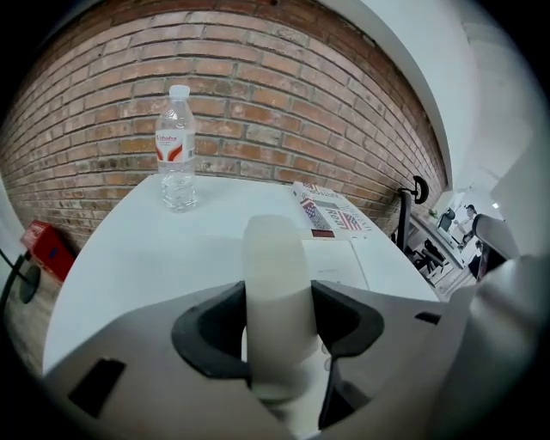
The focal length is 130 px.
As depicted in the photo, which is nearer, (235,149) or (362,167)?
(235,149)

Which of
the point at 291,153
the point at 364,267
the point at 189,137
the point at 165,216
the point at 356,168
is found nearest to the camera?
the point at 189,137

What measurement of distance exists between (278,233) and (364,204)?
2.749ft

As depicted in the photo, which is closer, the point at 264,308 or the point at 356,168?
the point at 264,308

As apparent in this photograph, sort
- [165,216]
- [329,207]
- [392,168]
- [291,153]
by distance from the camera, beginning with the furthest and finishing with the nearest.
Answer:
[392,168] → [291,153] → [329,207] → [165,216]

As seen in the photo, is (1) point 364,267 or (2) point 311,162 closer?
(1) point 364,267

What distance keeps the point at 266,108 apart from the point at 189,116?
26.1 centimetres

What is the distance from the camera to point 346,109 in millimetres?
364

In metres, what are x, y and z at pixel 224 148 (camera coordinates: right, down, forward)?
(-0.163, -0.224, 0.366)

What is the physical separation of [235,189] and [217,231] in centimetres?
18.5

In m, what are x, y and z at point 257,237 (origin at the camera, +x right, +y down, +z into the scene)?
(-0.017, 0.016, 0.112)

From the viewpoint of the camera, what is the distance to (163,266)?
14.5cm

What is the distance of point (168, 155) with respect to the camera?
159 mm

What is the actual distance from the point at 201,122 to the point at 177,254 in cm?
36.8

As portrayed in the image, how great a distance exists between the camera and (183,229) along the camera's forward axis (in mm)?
207

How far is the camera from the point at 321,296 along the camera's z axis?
89 millimetres

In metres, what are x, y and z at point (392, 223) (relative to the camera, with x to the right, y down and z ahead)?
(1.171, 0.051, 1.059)

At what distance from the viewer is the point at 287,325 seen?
86 mm

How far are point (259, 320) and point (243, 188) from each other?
1.186 feet

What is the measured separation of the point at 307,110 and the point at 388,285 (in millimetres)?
544

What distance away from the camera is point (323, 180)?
21.26 inches

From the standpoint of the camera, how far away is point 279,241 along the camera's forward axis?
0.111 metres

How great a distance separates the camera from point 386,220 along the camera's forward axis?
0.965m
